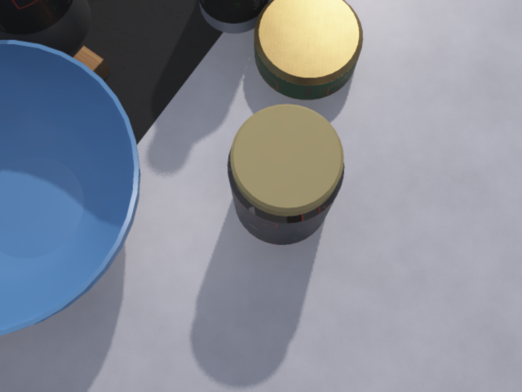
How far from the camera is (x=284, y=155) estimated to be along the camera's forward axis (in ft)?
1.037

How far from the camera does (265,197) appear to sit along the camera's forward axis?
31.0 centimetres

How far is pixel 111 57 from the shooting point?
448 millimetres

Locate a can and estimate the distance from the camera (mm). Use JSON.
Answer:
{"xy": [307, 46], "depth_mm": 412}

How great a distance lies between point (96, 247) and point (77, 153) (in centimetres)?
8.0

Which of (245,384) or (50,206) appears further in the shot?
(50,206)

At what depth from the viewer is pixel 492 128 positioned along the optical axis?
432mm

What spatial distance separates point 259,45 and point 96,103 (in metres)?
0.130

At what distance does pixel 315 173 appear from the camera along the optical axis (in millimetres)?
313

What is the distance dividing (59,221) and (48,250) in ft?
0.074

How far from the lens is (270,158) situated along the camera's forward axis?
1.035 ft

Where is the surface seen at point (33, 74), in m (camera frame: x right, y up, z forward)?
(-0.166, 0.088, 0.392)

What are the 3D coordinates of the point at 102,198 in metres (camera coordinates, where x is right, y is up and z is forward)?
(-0.120, -0.002, 0.409)

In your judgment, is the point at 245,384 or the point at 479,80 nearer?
the point at 245,384

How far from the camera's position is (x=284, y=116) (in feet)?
1.057

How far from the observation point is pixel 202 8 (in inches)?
17.46

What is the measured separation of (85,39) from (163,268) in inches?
8.09
